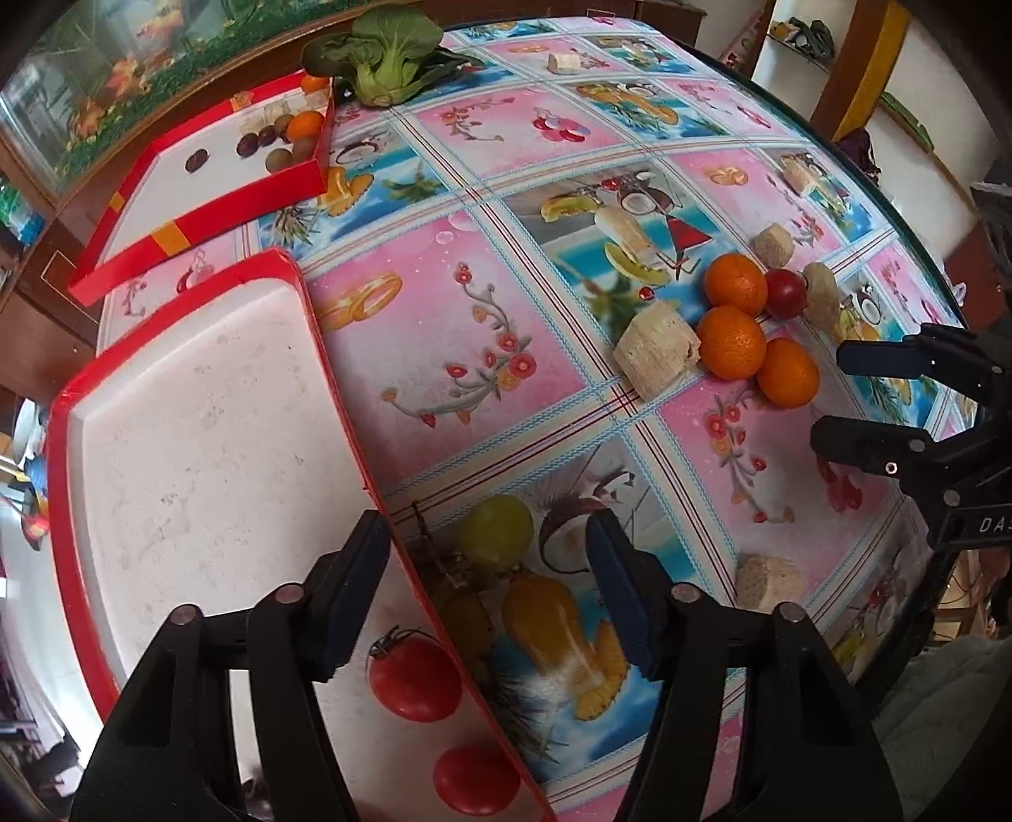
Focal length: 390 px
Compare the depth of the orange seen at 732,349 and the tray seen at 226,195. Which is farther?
tray
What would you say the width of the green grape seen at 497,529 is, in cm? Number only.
2.5
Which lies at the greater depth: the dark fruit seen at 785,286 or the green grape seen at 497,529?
dark fruit
